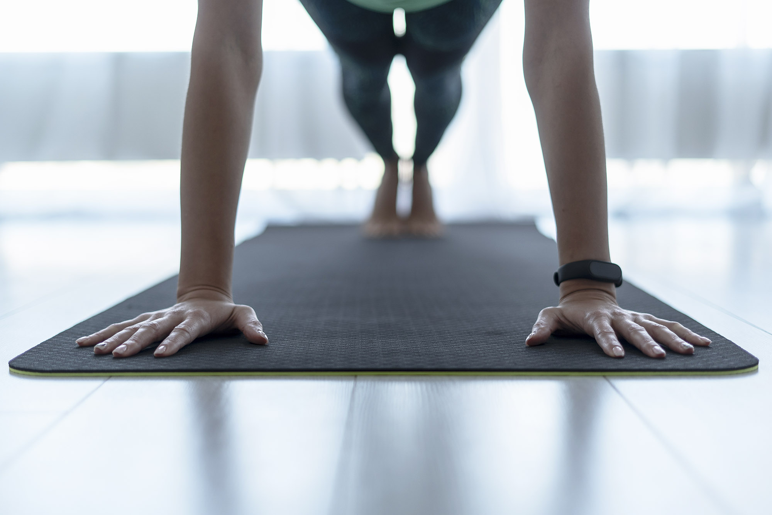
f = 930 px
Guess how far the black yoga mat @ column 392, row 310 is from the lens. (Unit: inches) That's 33.0 in.
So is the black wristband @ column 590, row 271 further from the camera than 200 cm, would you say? nope
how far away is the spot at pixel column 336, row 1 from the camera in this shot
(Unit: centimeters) Around 108.9 cm.
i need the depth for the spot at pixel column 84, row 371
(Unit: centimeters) Somewhere near 63.7 cm.
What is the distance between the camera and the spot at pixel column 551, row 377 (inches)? 24.5 in from the camera.
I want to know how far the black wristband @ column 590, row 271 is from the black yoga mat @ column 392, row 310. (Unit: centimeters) It comes to 20.3 cm.
